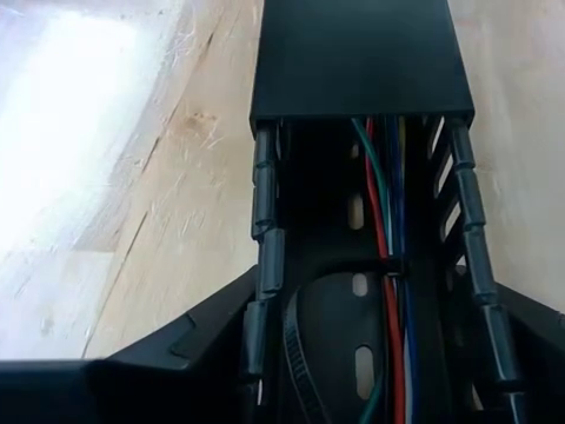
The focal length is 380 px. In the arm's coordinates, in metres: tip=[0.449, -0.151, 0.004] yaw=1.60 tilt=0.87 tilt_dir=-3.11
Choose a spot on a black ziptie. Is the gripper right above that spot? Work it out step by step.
Black ziptie: at (384, 270)
Going straight down, the gripper lands at: (360, 285)
Offset right in the picture ~ 0.006 m
Offset up in the picture ~ 0.004 m
Picture right, in the arm's axes = (cos(yaw), sin(yaw)) = (cos(1.60), sin(1.60)) = (-0.029, 1.000)
Picture up, in the arm's axes = (-sin(yaw), cos(yaw)) = (-1.000, -0.029)
Move = offset right * picture right + offset up * picture up = 0.006 * (-0.029, 1.000) + 0.004 * (-1.000, -0.029) = (-0.004, 0.006) m
Target = tip + move = (0.449, -0.151) + (-0.004, 0.006) = (0.445, -0.145) m
Distance to move = sqrt((-0.004)**2 + 0.006**2) = 0.007 m
Lined up (within 0.02 m)? 0.007 < 0.02, so yes
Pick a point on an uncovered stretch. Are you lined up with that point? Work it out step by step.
Uncovered stretch: at (332, 251)
Going straight down, the gripper lands at: (360, 285)
Offset right in the picture ~ -0.009 m
Offset up in the picture ~ 0.010 m
Picture right, in the arm's axes = (cos(yaw), sin(yaw)) = (cos(1.60), sin(1.60)) = (-0.029, 1.000)
Picture up, in the arm's axes = (-sin(yaw), cos(yaw)) = (-1.000, -0.029)
Move = offset right * picture right + offset up * picture up = -0.009 * (-0.029, 1.000) + 0.010 * (-1.000, -0.029) = (-0.010, -0.009) m
Target = tip + move = (0.449, -0.151) + (-0.010, -0.009) = (0.439, -0.160) m
Distance to move = sqrt((-0.010)**2 + (-0.009)**2) = 0.013 m
Lined up (within 0.02 m)? 0.013 < 0.02, so yes
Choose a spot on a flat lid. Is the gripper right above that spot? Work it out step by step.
Flat lid: at (357, 59)
Going straight down, the gripper lands at: (360, 285)
Offset right in the picture ~ -0.002 m
Offset up in the picture ~ 0.043 m
Picture right, in the arm's axes = (cos(yaw), sin(yaw)) = (cos(1.60), sin(1.60)) = (-0.029, 1.000)
Picture up, in the arm's axes = (-sin(yaw), cos(yaw)) = (-1.000, -0.029)
Move = offset right * picture right + offset up * picture up = -0.002 * (-0.029, 1.000) + 0.043 * (-1.000, -0.029) = (-0.043, -0.003) m
Target = tip + move = (0.449, -0.151) + (-0.043, -0.003) = (0.406, -0.154) m
Distance to move = sqrt((-0.043)**2 + (-0.003)**2) = 0.043 m
Lined up (within 0.02 m)? 0.043 >= 0.02, so no
